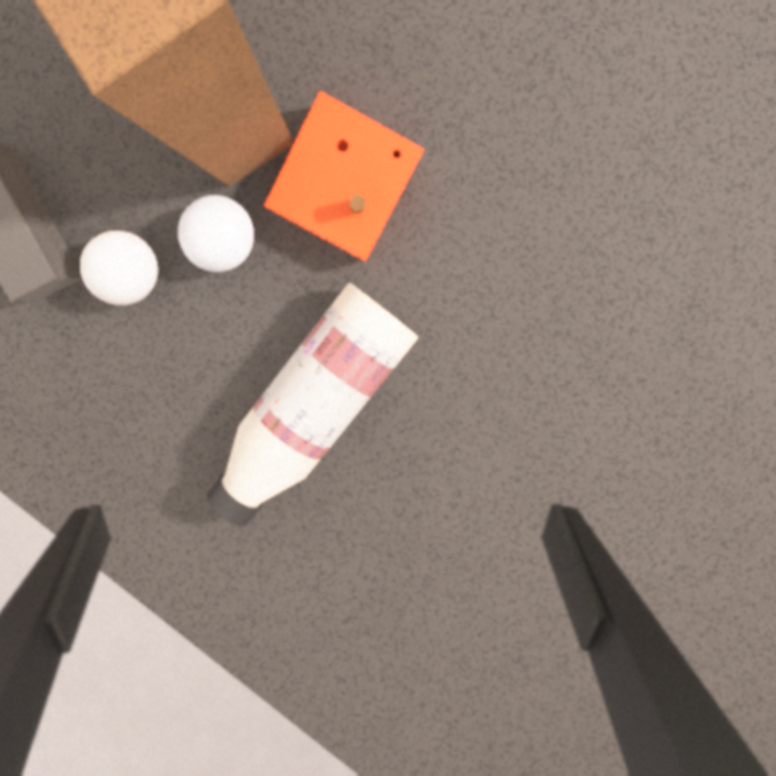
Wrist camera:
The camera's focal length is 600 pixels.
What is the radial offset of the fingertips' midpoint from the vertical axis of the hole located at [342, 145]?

Around 108 mm.

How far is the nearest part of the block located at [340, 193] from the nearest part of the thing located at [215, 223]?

Around 11 mm.

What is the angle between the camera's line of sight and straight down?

Around 12 degrees.

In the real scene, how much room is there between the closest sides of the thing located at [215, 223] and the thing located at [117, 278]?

Around 17 mm.

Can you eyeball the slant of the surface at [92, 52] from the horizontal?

Around 0 degrees.

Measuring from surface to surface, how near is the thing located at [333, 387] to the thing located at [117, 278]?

Around 85 mm.

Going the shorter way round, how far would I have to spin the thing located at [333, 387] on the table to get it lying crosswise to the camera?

Around 51 degrees.

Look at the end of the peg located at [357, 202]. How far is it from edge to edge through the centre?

Around 8 mm.

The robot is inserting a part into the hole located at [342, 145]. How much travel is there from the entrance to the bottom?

Around 9 mm.

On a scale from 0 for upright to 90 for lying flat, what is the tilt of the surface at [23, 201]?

Around 1 degree.

